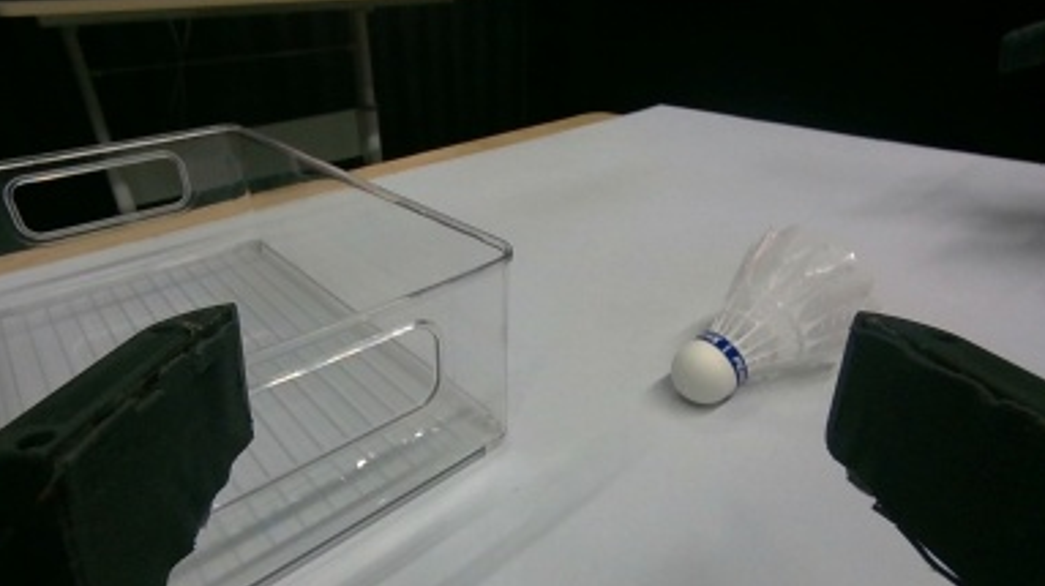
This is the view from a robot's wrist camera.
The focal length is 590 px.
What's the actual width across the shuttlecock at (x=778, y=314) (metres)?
0.076 m.

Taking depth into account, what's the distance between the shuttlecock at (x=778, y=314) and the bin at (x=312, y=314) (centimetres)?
22.1 cm.

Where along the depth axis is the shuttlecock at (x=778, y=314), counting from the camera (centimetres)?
23.3 cm.

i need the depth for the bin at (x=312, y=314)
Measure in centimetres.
31.2 cm.

